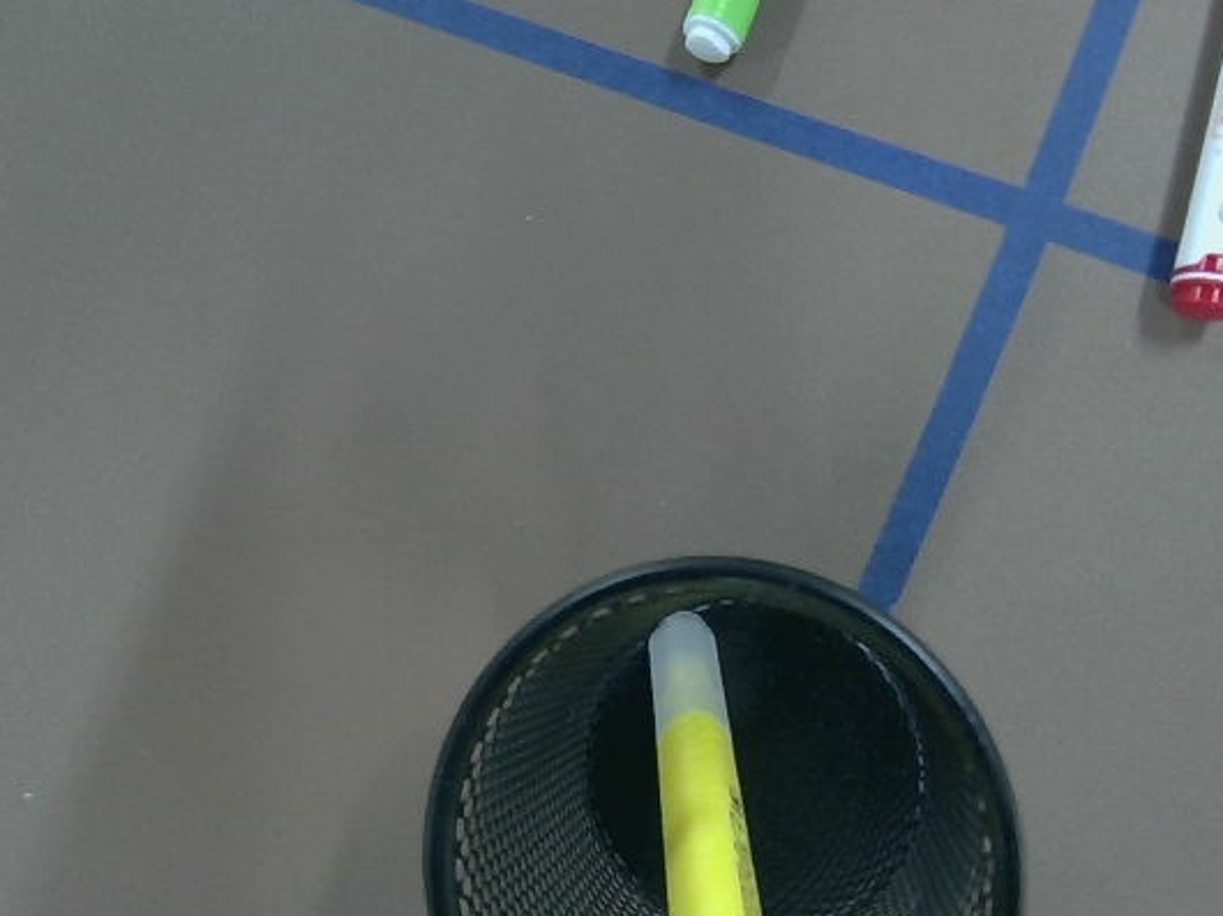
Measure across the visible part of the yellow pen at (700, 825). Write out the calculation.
Physical size ≈ 1.4 cm
Edge pixels: (662, 828), (745, 822)
Apparent size = √((745 − 662)² + (828 − 822)²) = 83 px
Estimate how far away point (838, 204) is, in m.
0.266
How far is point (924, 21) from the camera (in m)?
0.267
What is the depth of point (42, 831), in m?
0.279
